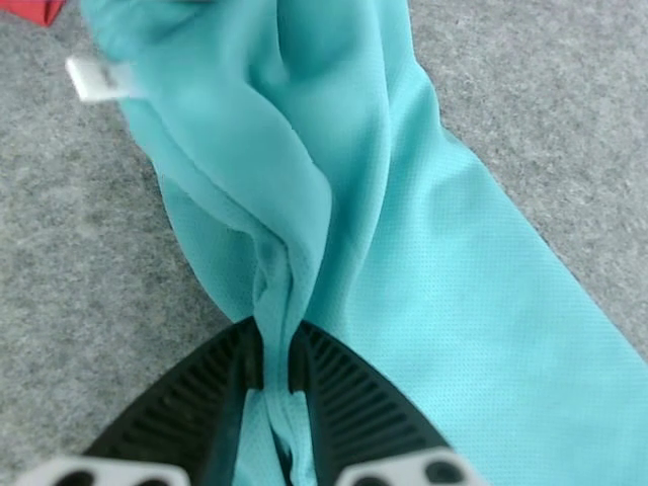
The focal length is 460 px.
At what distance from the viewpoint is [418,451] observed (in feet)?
0.264

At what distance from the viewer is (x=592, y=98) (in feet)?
0.617

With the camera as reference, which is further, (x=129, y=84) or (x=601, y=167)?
(x=601, y=167)

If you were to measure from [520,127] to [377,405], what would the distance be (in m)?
0.136

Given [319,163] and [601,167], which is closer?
[319,163]

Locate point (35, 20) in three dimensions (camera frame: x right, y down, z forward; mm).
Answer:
(-100, -77, 164)

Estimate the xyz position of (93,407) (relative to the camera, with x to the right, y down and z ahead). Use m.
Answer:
(-0.071, 0.054, 0.147)

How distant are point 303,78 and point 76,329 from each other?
0.110 metres

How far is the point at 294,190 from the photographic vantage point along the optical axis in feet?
0.453

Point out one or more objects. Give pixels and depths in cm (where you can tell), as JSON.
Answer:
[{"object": "white label", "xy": [96, 80]}, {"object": "teal shirt", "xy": [405, 253], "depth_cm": 14.9}]

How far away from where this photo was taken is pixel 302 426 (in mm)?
125

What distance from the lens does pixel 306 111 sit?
146 millimetres

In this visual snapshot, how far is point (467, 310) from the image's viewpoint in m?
0.151

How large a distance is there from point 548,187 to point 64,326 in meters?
0.181

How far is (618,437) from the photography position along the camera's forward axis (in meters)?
0.150

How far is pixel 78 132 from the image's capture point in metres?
0.163

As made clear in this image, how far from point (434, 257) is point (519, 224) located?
34mm

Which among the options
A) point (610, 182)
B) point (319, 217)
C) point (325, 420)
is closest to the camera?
point (325, 420)
